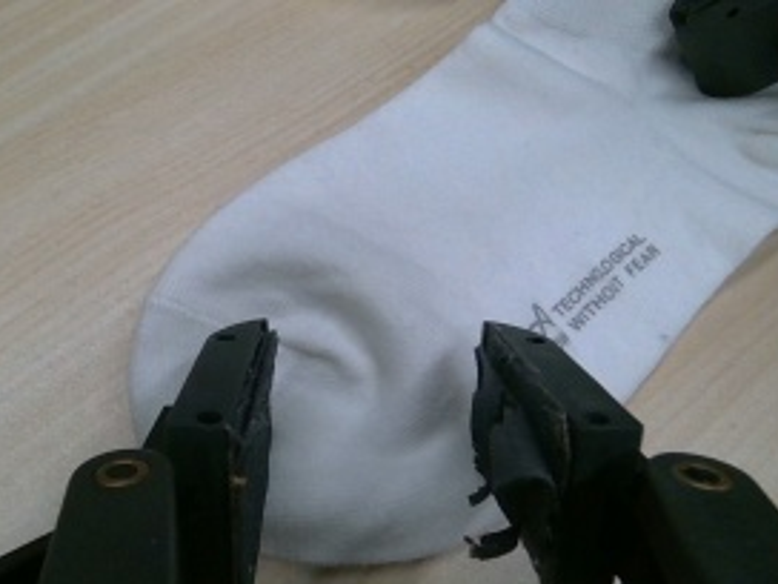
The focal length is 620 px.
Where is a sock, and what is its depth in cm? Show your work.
Position in the image: (553, 193)
Edge pixels: (361, 120), (623, 397)
Span in pixels = sqrt((623 - 361)^2 + (397 - 120)^2) = 381 px
Actual span ≈ 8.3 cm
Depth = focal length * actual span / span in pixels = 620 * 8.3 / 381 = 13.5 cm
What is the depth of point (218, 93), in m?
0.14
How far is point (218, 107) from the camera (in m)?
0.14
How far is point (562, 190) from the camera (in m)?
0.14
